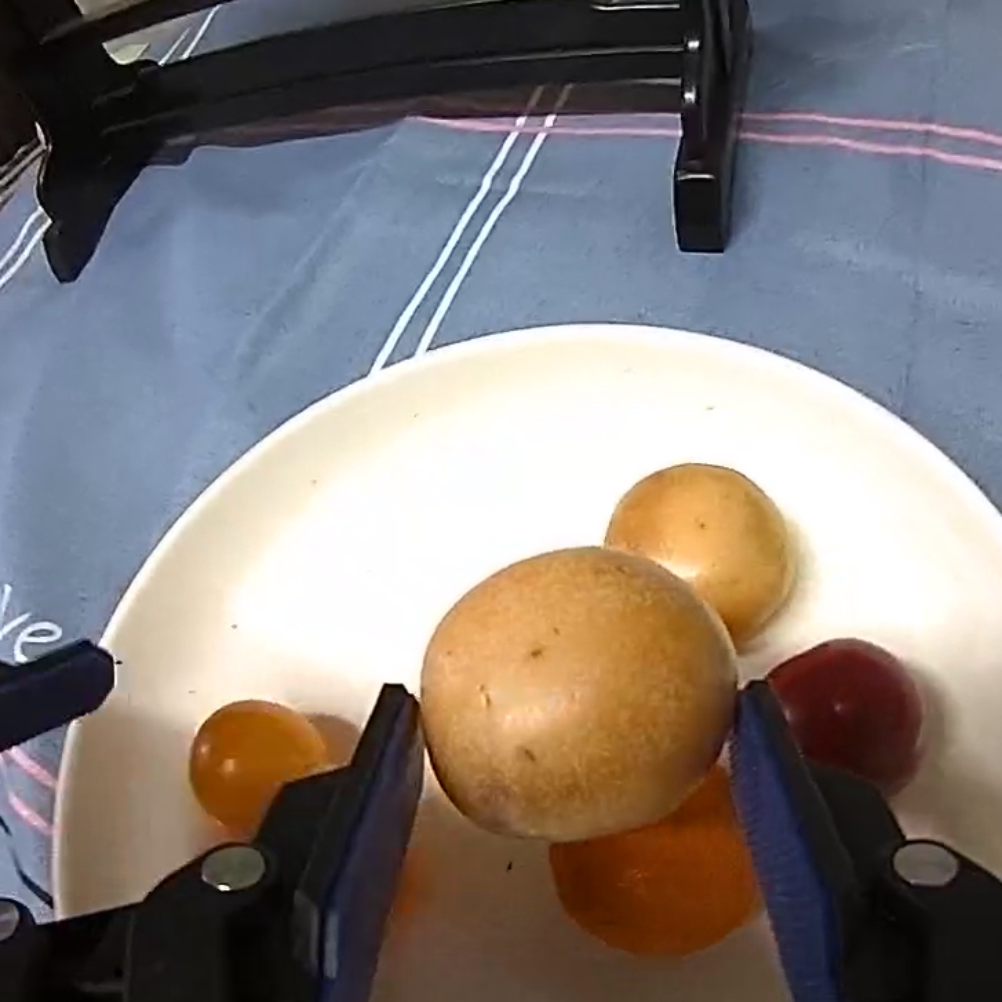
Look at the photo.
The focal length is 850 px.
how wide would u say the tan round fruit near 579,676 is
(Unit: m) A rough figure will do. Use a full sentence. Width-wise, the tan round fruit near 579,676 comes in at 0.04 meters.
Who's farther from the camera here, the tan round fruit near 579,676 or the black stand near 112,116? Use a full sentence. Of the tan round fruit near 579,676 and the black stand near 112,116, the one sitting further away is the black stand.
